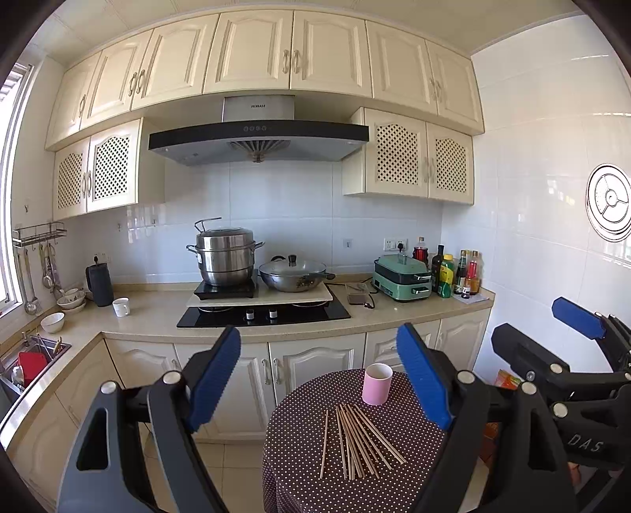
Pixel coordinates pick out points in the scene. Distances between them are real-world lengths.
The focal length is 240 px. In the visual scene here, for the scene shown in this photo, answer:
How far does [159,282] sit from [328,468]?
1411 mm

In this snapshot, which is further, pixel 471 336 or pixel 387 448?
pixel 471 336

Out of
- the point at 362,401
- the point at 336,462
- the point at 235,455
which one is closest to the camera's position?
the point at 336,462

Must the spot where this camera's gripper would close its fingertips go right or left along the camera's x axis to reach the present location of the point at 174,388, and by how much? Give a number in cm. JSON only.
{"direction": "left", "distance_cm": 5.4}

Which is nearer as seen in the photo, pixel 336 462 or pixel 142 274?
pixel 336 462

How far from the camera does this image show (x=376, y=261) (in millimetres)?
1358

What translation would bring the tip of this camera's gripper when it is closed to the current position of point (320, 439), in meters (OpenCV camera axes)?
(0.006, 0.414, 0.373)

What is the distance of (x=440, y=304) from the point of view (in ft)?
3.662

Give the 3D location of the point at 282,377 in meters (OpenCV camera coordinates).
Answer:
(-0.152, 0.482, 0.950)

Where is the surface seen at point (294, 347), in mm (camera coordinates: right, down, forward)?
(-91, 333, 924)

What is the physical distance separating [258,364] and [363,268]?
892mm

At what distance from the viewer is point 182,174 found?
1.187 m

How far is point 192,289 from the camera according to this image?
4.338 ft

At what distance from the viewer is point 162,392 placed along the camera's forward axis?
2.69 inches

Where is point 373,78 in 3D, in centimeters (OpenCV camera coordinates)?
(25.5, -84.7, 84.7)

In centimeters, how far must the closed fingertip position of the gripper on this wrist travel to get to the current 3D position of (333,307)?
100.3

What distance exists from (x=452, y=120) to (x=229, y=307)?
4.867ft

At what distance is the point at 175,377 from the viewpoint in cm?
7.7

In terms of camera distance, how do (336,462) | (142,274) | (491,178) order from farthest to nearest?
(142,274)
(491,178)
(336,462)

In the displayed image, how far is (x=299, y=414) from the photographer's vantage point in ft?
1.945

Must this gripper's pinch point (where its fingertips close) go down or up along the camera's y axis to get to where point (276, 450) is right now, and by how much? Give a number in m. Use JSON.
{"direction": "down", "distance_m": 0.423}

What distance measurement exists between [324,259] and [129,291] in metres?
1.317

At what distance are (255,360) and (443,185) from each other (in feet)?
4.215

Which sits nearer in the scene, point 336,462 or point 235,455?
point 336,462

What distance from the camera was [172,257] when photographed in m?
1.292

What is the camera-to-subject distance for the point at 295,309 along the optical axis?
1099mm

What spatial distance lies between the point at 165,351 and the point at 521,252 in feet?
5.671
